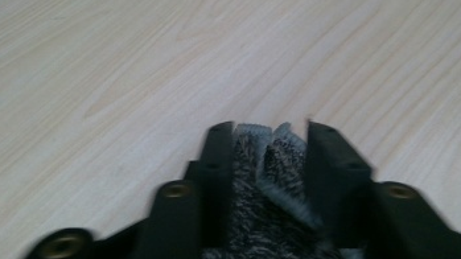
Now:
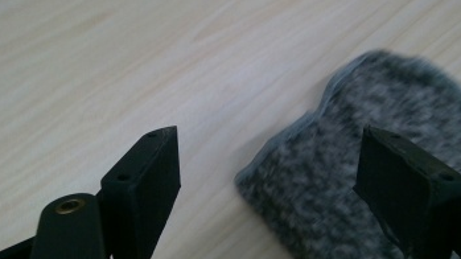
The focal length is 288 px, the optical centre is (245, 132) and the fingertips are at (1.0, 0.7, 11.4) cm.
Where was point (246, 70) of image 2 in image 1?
[141, 146]
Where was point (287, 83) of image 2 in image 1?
[184, 157]
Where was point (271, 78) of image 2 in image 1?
[167, 153]
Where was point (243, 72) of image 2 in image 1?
[138, 148]
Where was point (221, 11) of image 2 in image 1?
[114, 78]
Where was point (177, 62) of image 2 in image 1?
[68, 145]
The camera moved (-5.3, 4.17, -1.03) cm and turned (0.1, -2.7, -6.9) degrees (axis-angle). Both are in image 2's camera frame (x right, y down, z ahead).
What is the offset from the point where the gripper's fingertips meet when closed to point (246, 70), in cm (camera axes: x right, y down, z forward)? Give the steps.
In image 1: (141, 146)
Lens distortion: small
With the camera's turn undone = (141, 146) rotated by (-0.1, 2.7, 6.9) degrees = (155, 135)
Disparity in x = 155 − 246 = -91 px
Pixels from centre = 155 − 245 = -90 px
Depth = (focal length × move right − pixels from centre × move ahead) / disparity = (288 × (-5.3) − (-90) × (-1.03)) / (-91) = (-1526.4 − 92.7) / (-91) = -1619.1 / (-91) = 17.8 cm
Right of the camera = (x − centre x) × depth / focal length = (246 − 245) × 17.8 / 288 = 0.1 cm
Down from the camera = (y − centre y) × depth / focal length = (70 − 132) × 17.8 / 288 = -3.8 cm
Offset = (right, down, depth) − fingertips = (0.1, -3.8, 17.8) − (1.0, 0.7, 11.4) = (-0.9, -4.5, 6.4) cm
If I closed now, would that point be between the fingertips? no
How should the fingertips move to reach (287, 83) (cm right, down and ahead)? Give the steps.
In image 1: (184, 157)
Lens distortion: small
With the camera's turn undone = (184, 157) rotated by (-0.1, 2.7, 6.9) degrees = (195, 151)
Disparity in x = 195 − 287 = -92 px
Pixels from centre = 195 − 245 = -50 px
Depth = (focal length × move right − pixels from centre × move ahead) / disparity = (288 × (-5.3) − (-50) × (-1.03)) / (-92) = (-1526.4 − 51.5) / (-92) = -1577.9 / (-92) = 17.2 cm
Right of the camera = (x − centre x) × depth / focal length = (287 − 245) × 17.2 / 288 = 2.5 cm
Down from the camera = (y − centre y) × depth / focal length = (83 − 132) × 17.2 / 288 = -2.9 cm
Offset = (right, down, depth) − fingertips = (2.5, -2.9, 17.2) − (1.0, 0.7, 11.4) = (1.5, -3.6, 5.8) cm
If I closed now, would that point be between the fingertips? no
